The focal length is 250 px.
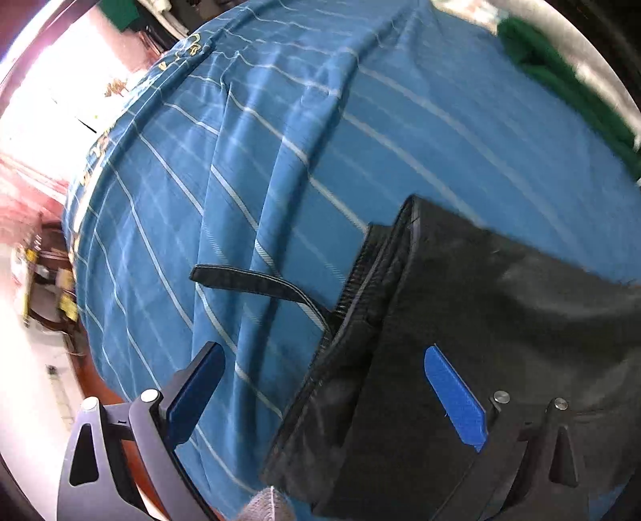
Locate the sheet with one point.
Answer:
(321, 120)

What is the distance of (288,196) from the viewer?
6.91 inches

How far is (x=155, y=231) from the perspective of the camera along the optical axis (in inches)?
7.95

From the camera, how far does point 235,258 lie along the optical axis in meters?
0.179

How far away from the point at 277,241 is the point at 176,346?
0.124 metres

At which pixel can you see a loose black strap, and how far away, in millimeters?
(257, 283), 165 millimeters

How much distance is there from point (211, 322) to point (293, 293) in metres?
0.066

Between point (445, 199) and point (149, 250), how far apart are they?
261 mm

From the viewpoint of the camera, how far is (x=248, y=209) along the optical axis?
0.604ft

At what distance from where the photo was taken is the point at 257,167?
190 mm

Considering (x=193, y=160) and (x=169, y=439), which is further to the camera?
(x=193, y=160)

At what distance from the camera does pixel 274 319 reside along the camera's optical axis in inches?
6.49

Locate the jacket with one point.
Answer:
(481, 341)

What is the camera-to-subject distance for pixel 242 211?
0.604ft

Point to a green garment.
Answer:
[561,80]

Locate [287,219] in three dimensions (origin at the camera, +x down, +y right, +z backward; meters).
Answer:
(-0.035, -0.023, -0.175)

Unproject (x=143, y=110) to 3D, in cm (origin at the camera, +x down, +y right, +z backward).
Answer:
(-22.2, -24.7, -23.0)

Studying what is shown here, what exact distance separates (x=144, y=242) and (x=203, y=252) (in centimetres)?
8.6

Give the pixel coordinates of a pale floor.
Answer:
(36,361)

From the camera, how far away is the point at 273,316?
165mm
